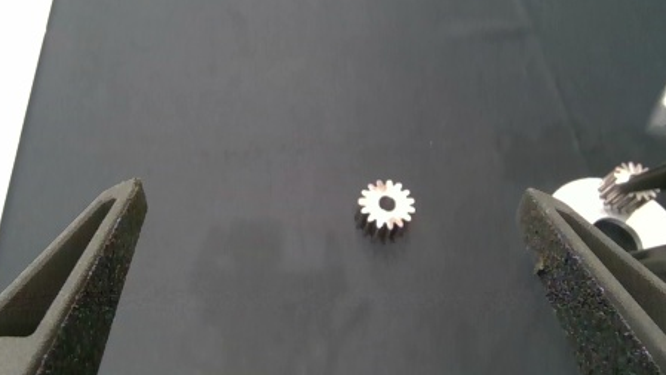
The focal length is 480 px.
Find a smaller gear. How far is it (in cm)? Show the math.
Location: (386, 202)
Endpoints: (363, 229), (402, 190)
Span in the image = sqrt((402 - 363)^2 + (229 - 190)^2) = 55 px
True span ≈ 5.1 cm
Distance = focal length * true span / span in the image = 480 * 5.1 / 55 = 44.5 cm
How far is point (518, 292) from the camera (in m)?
0.432
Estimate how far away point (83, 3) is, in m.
0.580
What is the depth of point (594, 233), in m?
0.102
